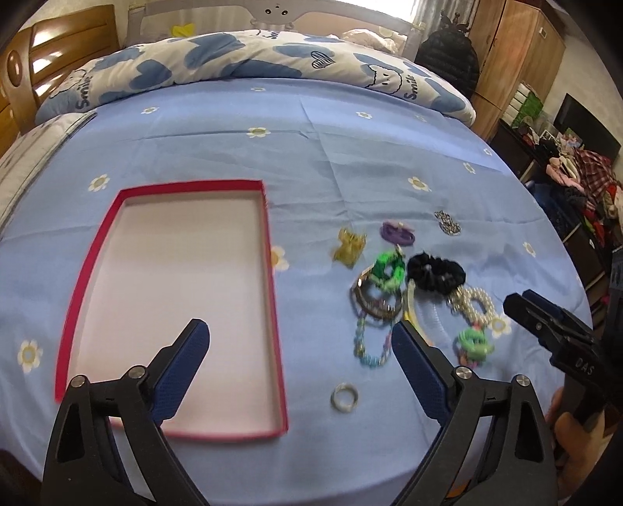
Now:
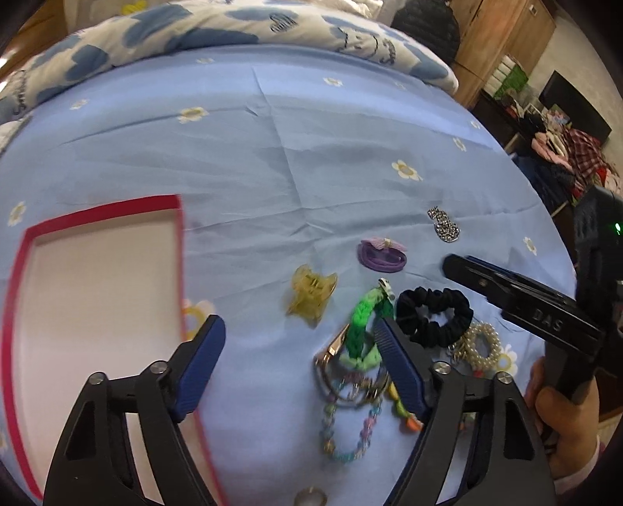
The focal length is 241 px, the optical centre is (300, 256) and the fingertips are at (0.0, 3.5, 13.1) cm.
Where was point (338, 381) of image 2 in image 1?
[367, 303]
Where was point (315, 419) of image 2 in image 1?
[350, 328]
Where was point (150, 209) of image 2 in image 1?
[238, 188]
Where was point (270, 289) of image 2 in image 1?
[321, 244]
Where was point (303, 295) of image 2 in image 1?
[344, 245]
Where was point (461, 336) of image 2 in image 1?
[458, 290]
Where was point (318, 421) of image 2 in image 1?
[352, 331]
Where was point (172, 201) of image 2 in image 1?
[257, 185]
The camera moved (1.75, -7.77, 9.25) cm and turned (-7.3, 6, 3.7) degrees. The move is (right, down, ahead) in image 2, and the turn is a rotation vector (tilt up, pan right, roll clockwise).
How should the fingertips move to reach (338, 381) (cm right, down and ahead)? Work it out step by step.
Match in image 1: (367, 303)
Lens distortion: too large to triangulate
Depth by eye ≈ 16.1 cm
Right of the camera ≈ 2.8 cm
Down from the camera ≈ 9.3 cm
Offset = (right, down, depth) − fingertips = (2.8, 9.3, 16.1) − (0.0, 3.5, 13.1) = (2.8, 5.8, 3.0) cm
Between the fingers? no
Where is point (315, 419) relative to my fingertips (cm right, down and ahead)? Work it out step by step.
Match in image 1: (350, 328)
Lens distortion: too large to triangulate
Depth by eye ≈ 14.4 cm
Right of the camera ≈ 1.1 cm
Down from the camera ≈ 11.7 cm
Offset = (right, down, depth) − fingertips = (1.1, 11.7, 14.4) − (0.0, 3.5, 13.1) = (1.1, 8.2, 1.3) cm
Between the fingers? no
